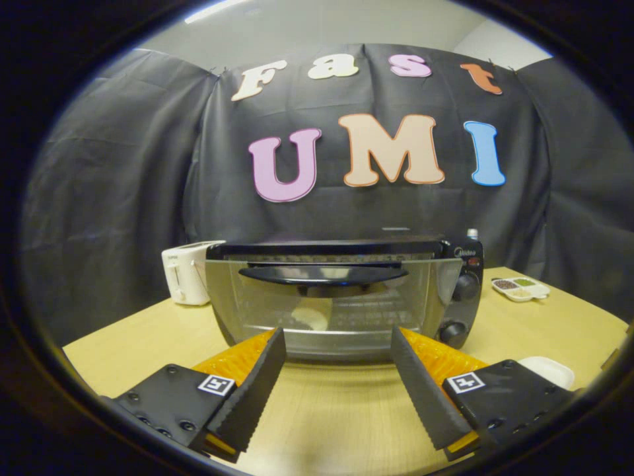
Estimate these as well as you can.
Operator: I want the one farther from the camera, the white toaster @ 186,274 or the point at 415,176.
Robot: the point at 415,176
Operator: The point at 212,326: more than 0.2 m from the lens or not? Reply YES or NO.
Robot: YES
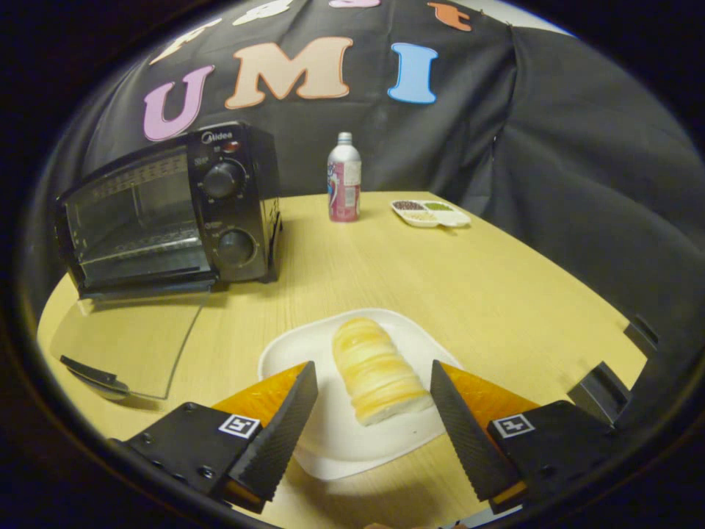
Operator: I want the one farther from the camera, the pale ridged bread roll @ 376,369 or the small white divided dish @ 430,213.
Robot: the small white divided dish
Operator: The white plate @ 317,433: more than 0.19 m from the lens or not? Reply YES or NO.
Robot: NO
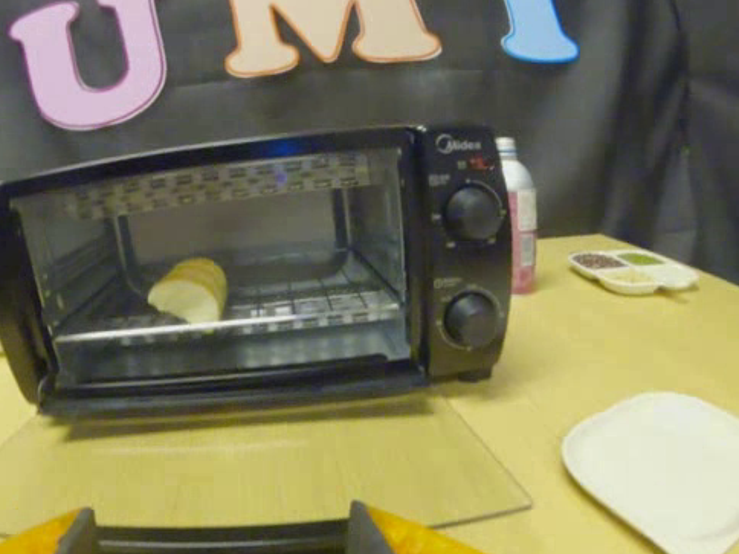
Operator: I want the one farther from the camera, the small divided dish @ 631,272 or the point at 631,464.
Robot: the small divided dish @ 631,272
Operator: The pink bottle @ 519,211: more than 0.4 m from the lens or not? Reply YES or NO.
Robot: YES
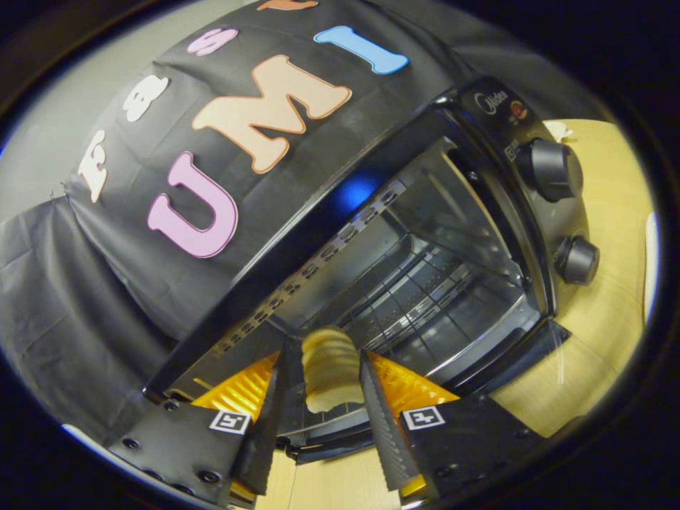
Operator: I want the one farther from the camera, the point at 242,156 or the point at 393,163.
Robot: the point at 242,156
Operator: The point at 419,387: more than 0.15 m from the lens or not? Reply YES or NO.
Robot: NO
